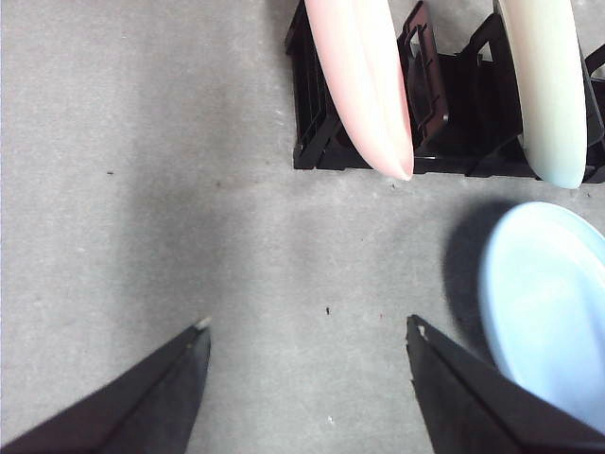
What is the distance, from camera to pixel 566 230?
1.280 ft

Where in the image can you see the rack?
(455, 104)

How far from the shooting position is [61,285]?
0.881ft

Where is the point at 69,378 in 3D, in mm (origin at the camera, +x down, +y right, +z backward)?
(90, -142, -255)

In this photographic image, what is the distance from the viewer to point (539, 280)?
37.2 centimetres

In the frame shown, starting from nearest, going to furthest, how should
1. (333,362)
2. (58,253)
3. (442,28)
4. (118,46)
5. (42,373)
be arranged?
(42,373) → (58,253) → (333,362) → (118,46) → (442,28)

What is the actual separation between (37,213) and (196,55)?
0.167 meters

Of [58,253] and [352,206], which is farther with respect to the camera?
[352,206]

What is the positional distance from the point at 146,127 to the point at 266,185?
9.6 centimetres

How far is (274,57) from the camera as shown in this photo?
0.365 metres

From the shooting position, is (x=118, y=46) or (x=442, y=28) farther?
(x=442, y=28)

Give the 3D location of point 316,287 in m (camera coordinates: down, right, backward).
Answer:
(0.044, 0.005, -0.315)

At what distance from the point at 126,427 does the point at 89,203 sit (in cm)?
24.4

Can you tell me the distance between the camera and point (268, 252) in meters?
0.313

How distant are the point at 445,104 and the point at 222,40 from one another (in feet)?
0.617

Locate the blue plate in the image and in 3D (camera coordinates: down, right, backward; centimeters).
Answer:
(544, 292), at (5.6, 20.0, -36.9)

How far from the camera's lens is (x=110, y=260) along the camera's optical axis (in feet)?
0.920

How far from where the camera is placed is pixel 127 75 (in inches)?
12.67

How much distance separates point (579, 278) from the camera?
385mm
